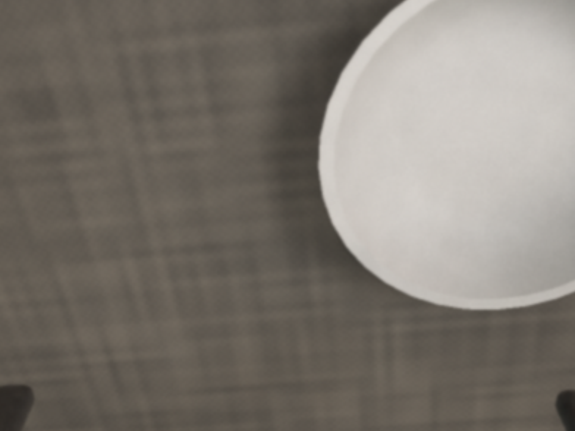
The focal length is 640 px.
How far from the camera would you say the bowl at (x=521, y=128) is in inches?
5.6 inches.
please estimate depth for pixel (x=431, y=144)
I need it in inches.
5.7 inches.
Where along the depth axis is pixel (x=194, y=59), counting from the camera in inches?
5.5 inches.
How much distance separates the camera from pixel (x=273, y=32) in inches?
5.4 inches.
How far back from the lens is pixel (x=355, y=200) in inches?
5.6 inches.
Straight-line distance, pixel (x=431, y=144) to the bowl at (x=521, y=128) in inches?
0.8 inches.
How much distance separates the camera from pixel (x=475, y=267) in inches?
6.0 inches.
